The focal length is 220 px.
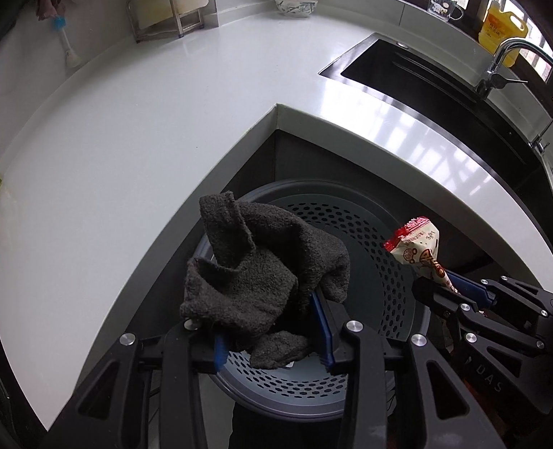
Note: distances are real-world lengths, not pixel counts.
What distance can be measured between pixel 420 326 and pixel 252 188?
0.849 feet

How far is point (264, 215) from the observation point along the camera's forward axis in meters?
0.102

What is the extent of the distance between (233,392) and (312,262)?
15.7cm

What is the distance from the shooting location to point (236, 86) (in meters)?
0.221

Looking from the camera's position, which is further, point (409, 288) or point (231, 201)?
point (409, 288)

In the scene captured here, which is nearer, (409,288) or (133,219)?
(133,219)

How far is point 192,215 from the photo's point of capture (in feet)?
0.581

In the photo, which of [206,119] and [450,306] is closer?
[450,306]

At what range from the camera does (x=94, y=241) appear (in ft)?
0.458

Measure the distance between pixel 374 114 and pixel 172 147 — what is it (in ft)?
0.699

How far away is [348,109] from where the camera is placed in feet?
0.679

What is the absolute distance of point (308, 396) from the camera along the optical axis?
7.44 inches

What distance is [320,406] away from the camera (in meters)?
0.164

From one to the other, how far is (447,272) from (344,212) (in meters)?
0.161

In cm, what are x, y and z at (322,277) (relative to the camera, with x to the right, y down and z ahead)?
(2.5, 2.9, 11.5)

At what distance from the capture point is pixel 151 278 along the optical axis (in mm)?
158

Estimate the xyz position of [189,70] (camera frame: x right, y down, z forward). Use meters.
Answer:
(-0.126, -0.227, 0.248)

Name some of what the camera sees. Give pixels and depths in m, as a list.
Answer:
- dark rag [258,275]: 0.093 m
